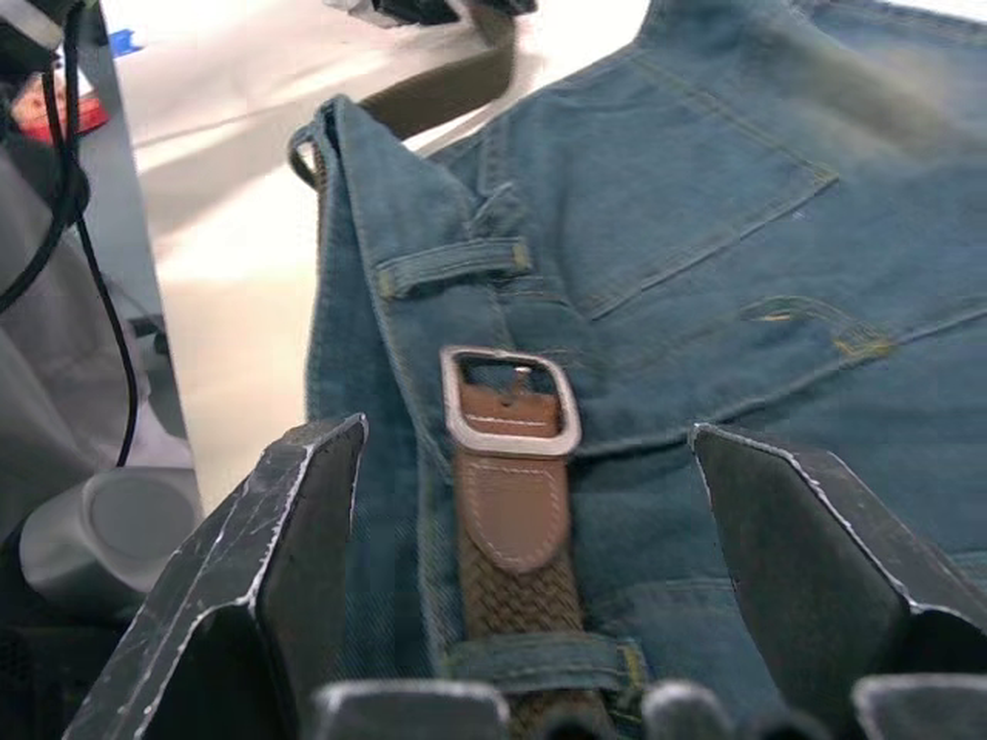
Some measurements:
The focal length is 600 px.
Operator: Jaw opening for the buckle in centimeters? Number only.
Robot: 4.1
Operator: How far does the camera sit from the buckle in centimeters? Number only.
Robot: 16.5
